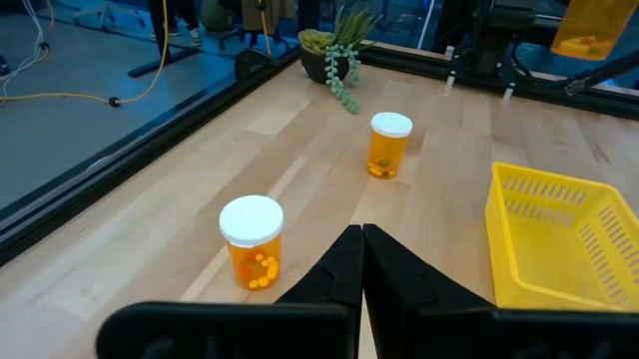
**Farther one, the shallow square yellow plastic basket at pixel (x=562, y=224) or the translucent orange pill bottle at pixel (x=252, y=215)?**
the shallow square yellow plastic basket

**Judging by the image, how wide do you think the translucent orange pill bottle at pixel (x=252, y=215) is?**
0.038 m

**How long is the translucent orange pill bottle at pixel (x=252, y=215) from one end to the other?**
0.075 m

